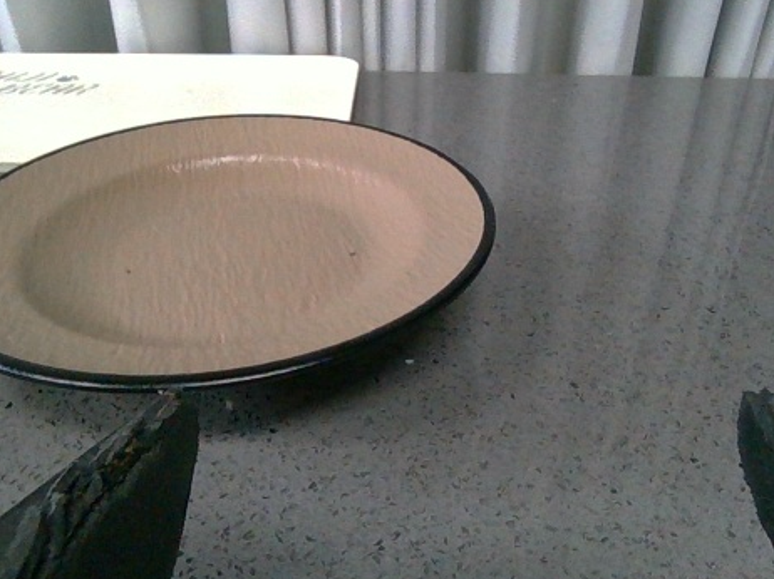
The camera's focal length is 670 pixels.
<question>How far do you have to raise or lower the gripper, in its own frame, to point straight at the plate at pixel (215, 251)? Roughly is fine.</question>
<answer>0.08 meters down</answer>
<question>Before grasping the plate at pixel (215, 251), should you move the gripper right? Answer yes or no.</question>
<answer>No</answer>
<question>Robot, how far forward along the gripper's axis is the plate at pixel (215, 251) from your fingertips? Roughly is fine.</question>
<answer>0.19 meters</answer>
